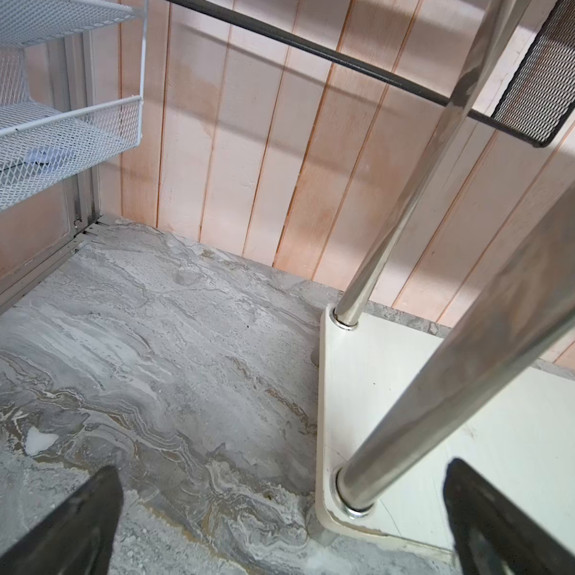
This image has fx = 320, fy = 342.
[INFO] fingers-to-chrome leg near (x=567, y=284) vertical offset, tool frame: up: 0.04 meters
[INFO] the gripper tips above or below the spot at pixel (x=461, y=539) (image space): above
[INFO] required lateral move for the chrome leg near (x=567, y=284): right
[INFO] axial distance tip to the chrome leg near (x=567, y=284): 0.03 meters
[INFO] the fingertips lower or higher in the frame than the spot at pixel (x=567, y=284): lower
